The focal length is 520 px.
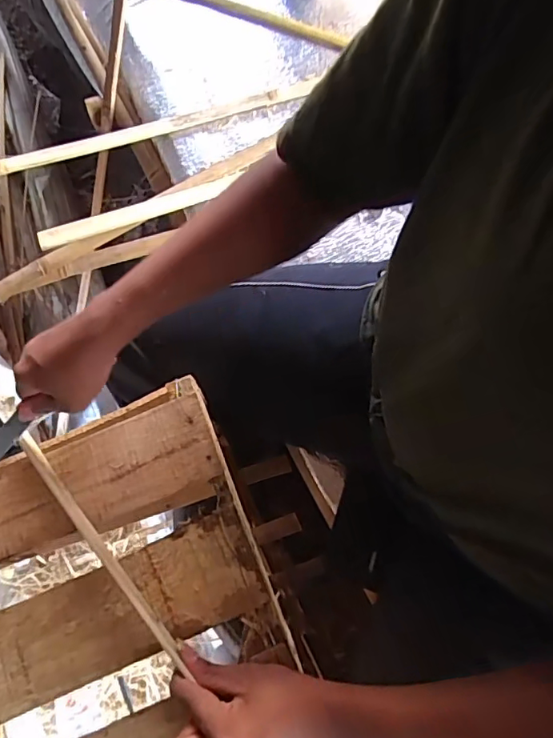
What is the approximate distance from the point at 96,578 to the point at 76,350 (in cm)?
21.4

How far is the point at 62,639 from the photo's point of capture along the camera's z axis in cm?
45.8

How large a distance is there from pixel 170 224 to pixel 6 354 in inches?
24.98

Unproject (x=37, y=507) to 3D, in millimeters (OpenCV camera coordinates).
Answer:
(-233, 132, 487)

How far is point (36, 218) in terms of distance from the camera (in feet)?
4.231

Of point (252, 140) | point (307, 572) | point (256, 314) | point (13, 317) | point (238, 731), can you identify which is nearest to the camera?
point (238, 731)

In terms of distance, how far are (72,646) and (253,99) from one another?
2.570ft

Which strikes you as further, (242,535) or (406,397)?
(242,535)

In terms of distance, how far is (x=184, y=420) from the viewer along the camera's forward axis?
1.666ft

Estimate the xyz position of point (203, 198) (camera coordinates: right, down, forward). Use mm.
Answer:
(-114, -259, 757)

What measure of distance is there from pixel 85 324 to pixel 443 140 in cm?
29.8

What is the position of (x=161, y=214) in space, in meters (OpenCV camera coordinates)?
(-0.175, -0.232, 0.744)

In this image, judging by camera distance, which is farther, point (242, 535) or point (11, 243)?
point (11, 243)

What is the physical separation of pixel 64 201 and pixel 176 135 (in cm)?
66.8

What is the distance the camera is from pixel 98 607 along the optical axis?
467 millimetres

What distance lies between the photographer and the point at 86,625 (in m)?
0.462

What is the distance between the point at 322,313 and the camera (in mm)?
585

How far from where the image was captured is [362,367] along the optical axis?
1.878ft

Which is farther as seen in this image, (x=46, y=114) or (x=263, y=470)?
(x=46, y=114)

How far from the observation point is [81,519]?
0.476 meters

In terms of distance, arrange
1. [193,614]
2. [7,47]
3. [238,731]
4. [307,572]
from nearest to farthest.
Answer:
[238,731] < [193,614] < [307,572] < [7,47]

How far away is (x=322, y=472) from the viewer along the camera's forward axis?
678 mm

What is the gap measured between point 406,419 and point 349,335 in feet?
0.508
